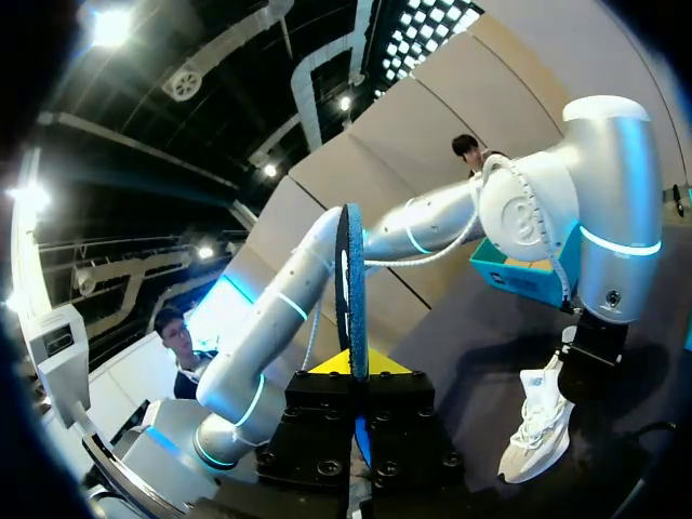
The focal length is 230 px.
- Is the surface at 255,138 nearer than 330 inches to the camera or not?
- Yes.
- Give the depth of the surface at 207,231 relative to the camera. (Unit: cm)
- Around 553.0 centimeters.
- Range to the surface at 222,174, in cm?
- About 492.1 centimeters.
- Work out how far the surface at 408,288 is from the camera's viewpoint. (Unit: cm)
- Its depth is about 175.7 centimeters.
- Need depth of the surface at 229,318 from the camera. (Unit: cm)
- Its depth is about 174.9 centimeters.
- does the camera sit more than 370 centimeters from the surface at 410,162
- No.
